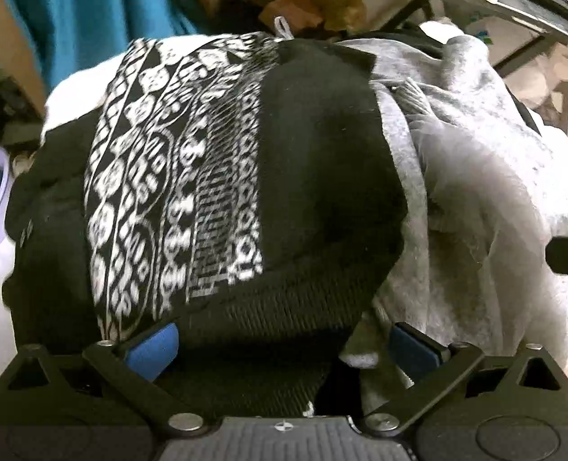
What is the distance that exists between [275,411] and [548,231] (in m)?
0.196

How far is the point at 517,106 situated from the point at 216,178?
270 mm

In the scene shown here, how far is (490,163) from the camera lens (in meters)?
0.164

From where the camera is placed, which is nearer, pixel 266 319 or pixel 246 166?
pixel 266 319

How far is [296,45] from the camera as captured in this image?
0.779ft

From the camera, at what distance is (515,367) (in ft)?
0.228

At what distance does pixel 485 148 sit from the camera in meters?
0.172

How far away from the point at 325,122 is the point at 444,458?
17.9 centimetres

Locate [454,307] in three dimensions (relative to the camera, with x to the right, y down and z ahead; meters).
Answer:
(0.086, 0.038, 0.151)

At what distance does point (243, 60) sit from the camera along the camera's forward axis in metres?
0.304

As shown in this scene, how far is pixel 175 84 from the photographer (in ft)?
0.904

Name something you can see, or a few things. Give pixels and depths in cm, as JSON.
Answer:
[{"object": "white patterned panel", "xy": [191, 181], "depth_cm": 19.4}, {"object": "crumpled grey sweatshirt", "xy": [475, 181], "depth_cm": 16.1}]

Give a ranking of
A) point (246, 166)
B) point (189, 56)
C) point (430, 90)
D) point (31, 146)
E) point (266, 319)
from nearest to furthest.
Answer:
point (266, 319), point (246, 166), point (430, 90), point (189, 56), point (31, 146)

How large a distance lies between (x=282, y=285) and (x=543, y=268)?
138mm

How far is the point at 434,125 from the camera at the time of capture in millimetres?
189

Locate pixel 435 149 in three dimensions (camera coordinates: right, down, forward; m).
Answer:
(0.089, -0.048, 0.179)

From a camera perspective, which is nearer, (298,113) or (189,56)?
(298,113)

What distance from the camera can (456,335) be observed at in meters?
0.147
